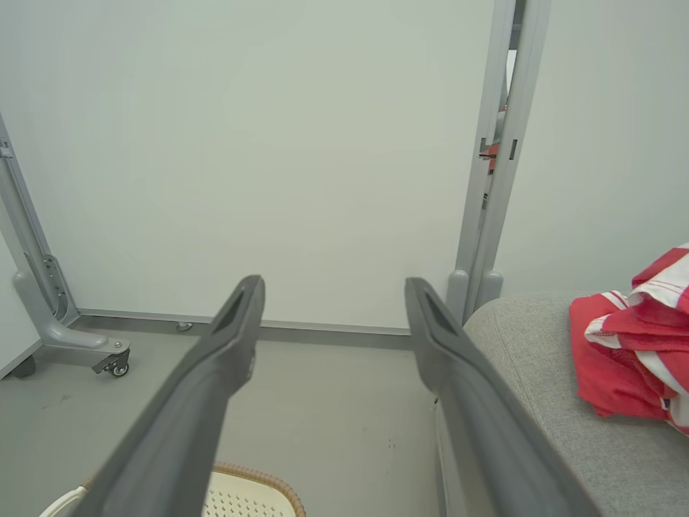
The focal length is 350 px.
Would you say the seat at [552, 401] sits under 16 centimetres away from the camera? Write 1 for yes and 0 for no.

0

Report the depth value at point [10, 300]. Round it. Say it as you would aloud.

sixty-seven centimetres

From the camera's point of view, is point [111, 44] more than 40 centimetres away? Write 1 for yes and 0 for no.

1

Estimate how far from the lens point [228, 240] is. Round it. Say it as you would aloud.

seventy-five centimetres

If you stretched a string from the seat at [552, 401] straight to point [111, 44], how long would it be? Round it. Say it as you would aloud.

eighty-four centimetres

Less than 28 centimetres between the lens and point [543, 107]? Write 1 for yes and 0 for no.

0

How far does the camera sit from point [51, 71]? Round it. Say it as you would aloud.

sixty-two centimetres

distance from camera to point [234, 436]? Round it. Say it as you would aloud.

sixty-four centimetres

